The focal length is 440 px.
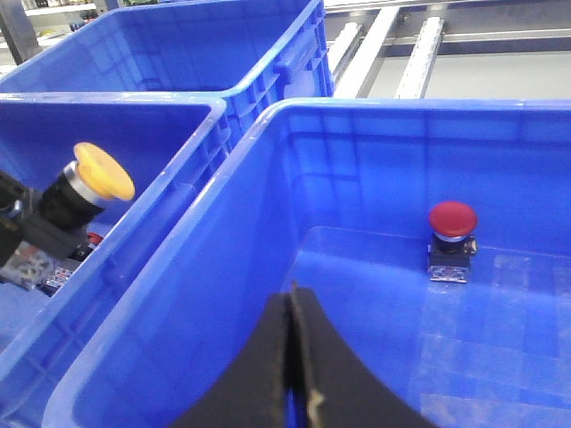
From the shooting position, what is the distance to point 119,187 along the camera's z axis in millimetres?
233

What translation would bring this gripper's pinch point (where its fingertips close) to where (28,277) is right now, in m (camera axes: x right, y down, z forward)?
(-0.142, 0.009, 0.127)

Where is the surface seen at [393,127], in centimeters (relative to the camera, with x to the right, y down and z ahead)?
(9.7, -6.7, 38.7)

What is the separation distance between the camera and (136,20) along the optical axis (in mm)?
784

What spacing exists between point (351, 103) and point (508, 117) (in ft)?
0.41

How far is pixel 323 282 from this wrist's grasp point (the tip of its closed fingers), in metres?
0.34

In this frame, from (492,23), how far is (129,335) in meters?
0.97

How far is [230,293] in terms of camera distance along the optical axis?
0.36m

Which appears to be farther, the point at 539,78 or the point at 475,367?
the point at 539,78

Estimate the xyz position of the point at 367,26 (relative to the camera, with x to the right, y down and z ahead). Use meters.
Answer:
(0.194, -0.407, 1.014)

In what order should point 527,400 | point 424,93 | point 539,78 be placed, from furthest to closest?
point 539,78 → point 424,93 → point 527,400

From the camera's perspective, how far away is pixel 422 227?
17.85 inches

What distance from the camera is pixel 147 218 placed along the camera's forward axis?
0.34 m

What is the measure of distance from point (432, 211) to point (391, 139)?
0.07 m

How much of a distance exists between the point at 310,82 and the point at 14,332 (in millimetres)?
484

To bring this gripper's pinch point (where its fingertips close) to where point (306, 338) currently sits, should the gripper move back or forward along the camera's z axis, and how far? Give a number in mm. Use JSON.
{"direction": "back", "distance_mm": 29}

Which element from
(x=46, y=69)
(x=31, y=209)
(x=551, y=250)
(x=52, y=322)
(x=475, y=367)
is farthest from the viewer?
(x=46, y=69)

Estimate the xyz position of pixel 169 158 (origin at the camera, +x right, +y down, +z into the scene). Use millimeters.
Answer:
(-134, -54, 519)

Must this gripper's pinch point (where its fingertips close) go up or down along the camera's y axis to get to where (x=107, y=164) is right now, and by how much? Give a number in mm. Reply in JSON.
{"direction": "up", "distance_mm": 53}

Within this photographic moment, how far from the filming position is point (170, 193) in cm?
36.1

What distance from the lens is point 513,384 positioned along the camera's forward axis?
0.34m

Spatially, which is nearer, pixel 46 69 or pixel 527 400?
pixel 527 400

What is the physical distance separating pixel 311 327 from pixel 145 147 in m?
0.47

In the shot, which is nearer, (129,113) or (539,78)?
(129,113)

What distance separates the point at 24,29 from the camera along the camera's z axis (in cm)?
107.8

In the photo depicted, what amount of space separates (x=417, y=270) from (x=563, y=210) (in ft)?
0.44

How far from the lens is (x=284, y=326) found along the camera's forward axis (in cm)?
9.3
